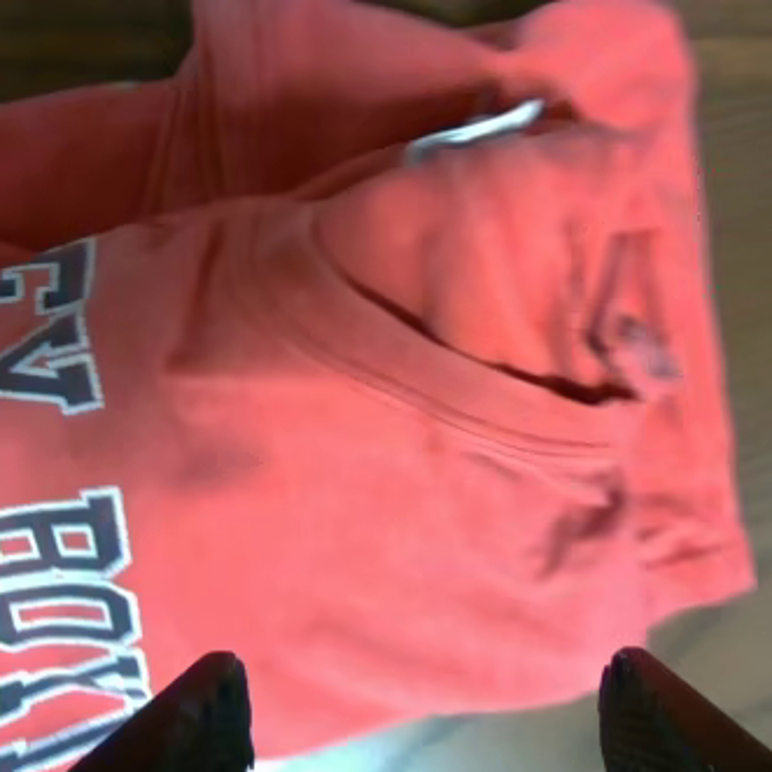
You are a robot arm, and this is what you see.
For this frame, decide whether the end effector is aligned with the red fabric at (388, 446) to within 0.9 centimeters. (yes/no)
no

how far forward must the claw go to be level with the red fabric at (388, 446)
~3.8 inches

